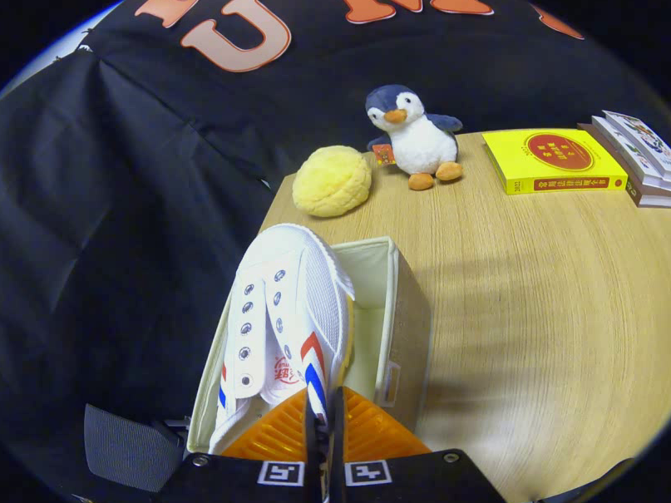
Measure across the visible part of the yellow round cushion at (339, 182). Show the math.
Real span: about 14.5 cm
Edge pixels: (293, 182), (372, 182)
Span in the image = 372 - 293 = 79 px
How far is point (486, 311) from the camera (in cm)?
29.9
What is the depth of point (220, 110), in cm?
70.2
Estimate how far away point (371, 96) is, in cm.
35.8
